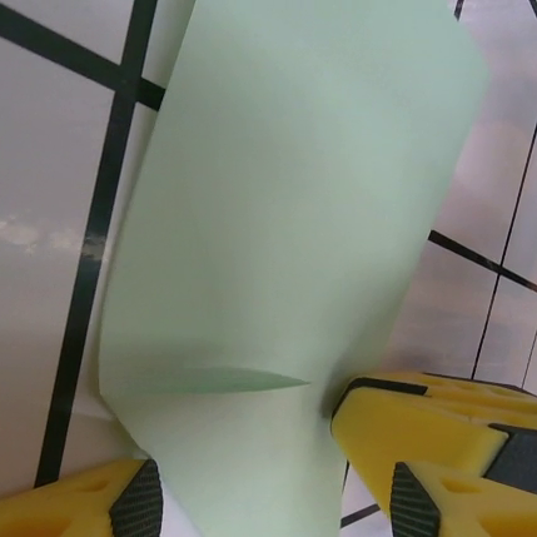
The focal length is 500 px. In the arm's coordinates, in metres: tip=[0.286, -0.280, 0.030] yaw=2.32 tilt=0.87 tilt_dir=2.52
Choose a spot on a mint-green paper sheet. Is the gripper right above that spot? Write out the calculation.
Mint-green paper sheet: pixel (317, 117)
Spot straight below the gripper: (202, 441)
Error right in the image ≈ 0.037 m
Error up in the image ≈ 0.066 m
Image right, in the arm's axes = (cos(yaw), sin(yaw)) = (cos(2.32), sin(2.32)) = (-0.681, 0.732)
Image up, in the arm's axes = (-sin(yaw), cos(yaw)) = (-0.732, -0.681)
Move = error right × image right + error up × image up = 0.037 × (-0.681, 0.732) + 0.066 × (-0.732, -0.681) = (-0.074, -0.018) m
Goal = tip + move = (0.286, -0.280) + (-0.074, -0.018) = (0.212, -0.298) m
Distance to move = √((-0.074)² + (-0.018)²) = 0.076 m
Lined up (within 0.02 m)? 0.076 ≥ 0.02, so no
